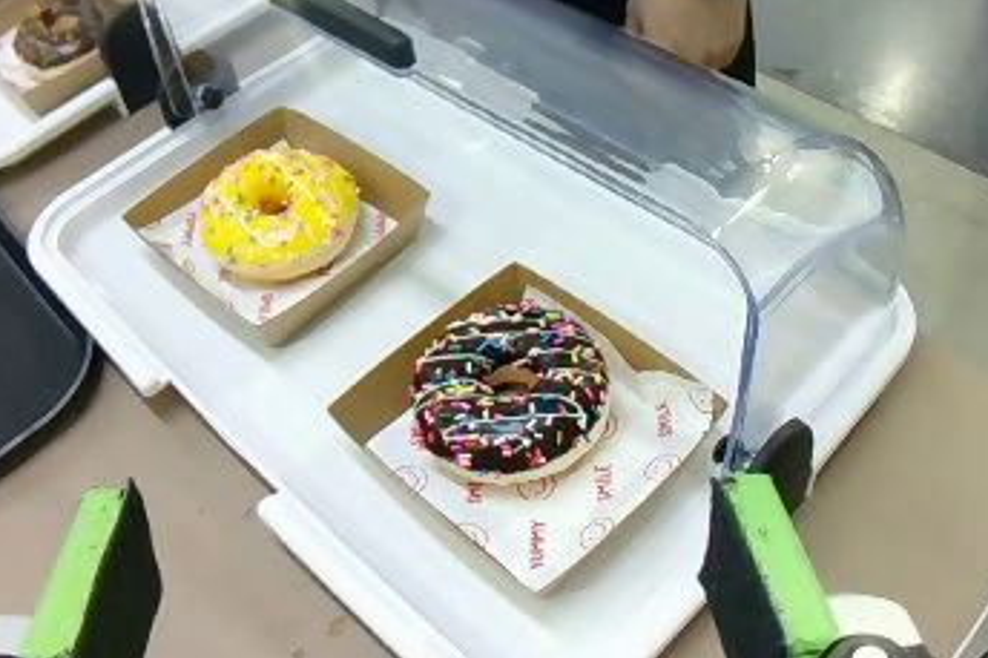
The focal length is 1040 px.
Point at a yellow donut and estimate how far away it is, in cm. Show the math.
Pixel: (280, 211)
Edges: (199, 214), (357, 214)
Size in pixels = 357 - 199 = 158 px
Actual size ≈ 9.5 cm
Distance from the camera = focal length · actual size / size in pixels = 1040 · 9.5 / 158 = 62.5 cm
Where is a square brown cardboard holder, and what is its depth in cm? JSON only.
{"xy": [389, 185], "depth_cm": 60.4}
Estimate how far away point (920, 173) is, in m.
1.820
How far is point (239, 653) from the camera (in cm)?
42.8
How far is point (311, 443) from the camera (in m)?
0.503
